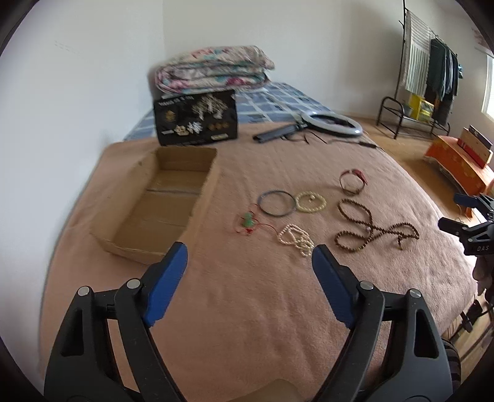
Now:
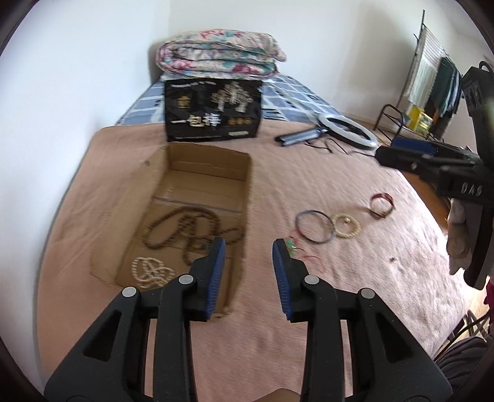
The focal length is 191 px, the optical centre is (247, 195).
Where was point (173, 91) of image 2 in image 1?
[161, 108]
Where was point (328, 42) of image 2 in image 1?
[317, 44]
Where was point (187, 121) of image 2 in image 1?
[174, 130]
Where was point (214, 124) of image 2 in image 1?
[197, 131]
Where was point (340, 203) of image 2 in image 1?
[307, 183]
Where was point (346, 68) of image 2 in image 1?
[339, 67]
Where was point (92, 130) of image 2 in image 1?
[102, 146]
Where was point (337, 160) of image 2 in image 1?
[313, 149]
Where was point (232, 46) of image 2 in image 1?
[222, 62]
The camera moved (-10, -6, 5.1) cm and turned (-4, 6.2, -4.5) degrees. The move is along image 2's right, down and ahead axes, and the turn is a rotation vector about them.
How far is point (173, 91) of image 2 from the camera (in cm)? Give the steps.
Match in image 1: (161, 108)
Lens distortion: too large to triangulate
Estimated depth ≈ 34.5 cm
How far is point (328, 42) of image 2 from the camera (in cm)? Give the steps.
Match in image 1: (317, 44)
Lens distortion: too large to triangulate
Estimated depth ≈ 116.5 cm
